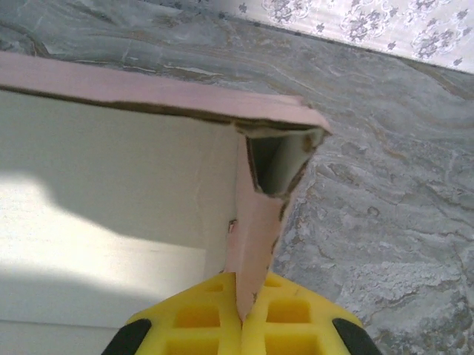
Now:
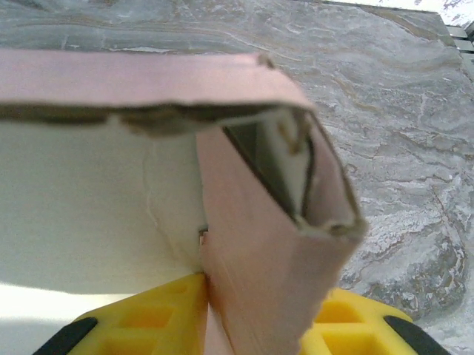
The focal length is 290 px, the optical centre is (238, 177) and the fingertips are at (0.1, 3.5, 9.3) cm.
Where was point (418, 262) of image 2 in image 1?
[431, 317]
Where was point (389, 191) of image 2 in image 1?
[409, 240]
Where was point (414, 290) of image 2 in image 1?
[425, 345]
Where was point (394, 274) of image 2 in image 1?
[405, 324]
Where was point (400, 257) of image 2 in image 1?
[413, 308]
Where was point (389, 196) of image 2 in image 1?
[409, 245]
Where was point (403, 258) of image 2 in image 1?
[416, 310]
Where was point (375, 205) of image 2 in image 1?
[394, 251]
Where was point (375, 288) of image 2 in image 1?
[385, 335]
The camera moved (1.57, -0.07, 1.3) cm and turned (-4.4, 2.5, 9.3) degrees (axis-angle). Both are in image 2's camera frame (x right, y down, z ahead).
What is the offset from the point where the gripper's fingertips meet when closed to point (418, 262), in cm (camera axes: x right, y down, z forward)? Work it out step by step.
Same point in image 1: (431, 317)
Lens distortion: small
Without the rotation = (431, 317) rotated by (4.4, -2.5, -9.3) degrees = (425, 257)
Parallax in x = 425 - 418 = 7 px, too small to triangulate
Depth by eye: about 27.9 cm
Right of the camera: about 17.5 cm
Down from the camera: about 8.2 cm
Offset = (right, down, depth) - fingertips = (17.5, 8.2, 27.9) - (0.1, 3.5, 9.3) = (17.4, 4.7, 18.6) cm
Would closing now pinch that exact spot? no
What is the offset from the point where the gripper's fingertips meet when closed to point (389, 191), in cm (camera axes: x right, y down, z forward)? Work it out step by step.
Same point in image 1: (409, 240)
Lens distortion: small
Without the rotation = (409, 240) rotated by (4.4, -2.5, -9.3) degrees = (397, 190)
Parallax in x = 397 - 389 = 8 px, too small to triangulate
Depth by eye: about 30.6 cm
Right of the camera: about 16.1 cm
Down from the camera: about 1.5 cm
Offset = (right, down, depth) - fingertips = (16.1, 1.5, 30.6) - (0.1, 3.5, 9.3) = (16.0, -2.0, 21.3) cm
Would closing now pinch that exact spot? no
